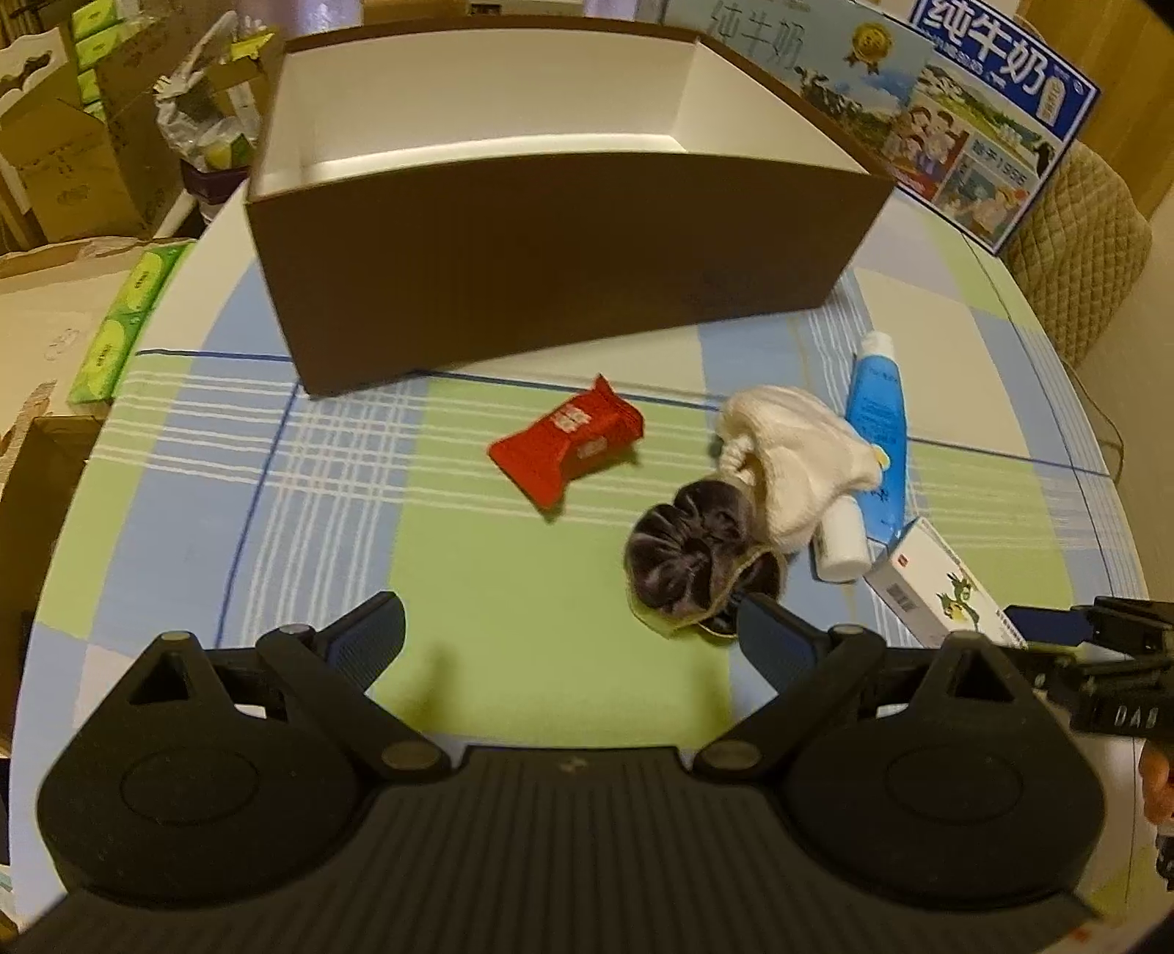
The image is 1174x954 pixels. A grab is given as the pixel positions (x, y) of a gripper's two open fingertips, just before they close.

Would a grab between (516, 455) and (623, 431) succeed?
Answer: No

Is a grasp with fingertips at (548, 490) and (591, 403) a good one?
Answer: No

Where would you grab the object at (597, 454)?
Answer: [[538, 404], [607, 487]]

